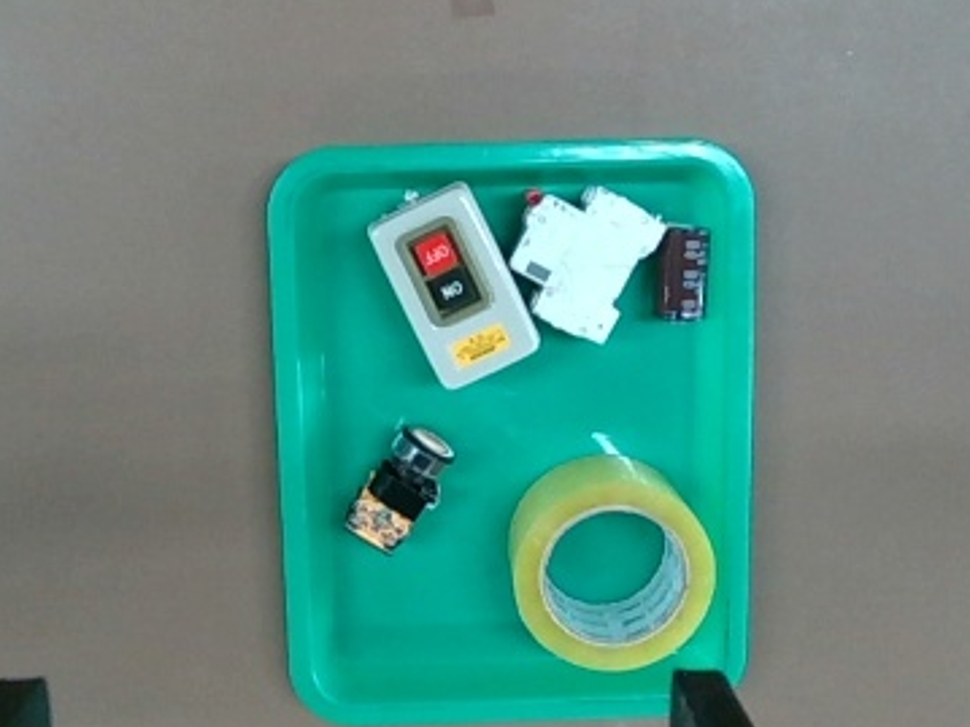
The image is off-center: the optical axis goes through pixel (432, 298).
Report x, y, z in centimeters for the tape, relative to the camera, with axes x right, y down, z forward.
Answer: [11.2, 18.8, 59.0]
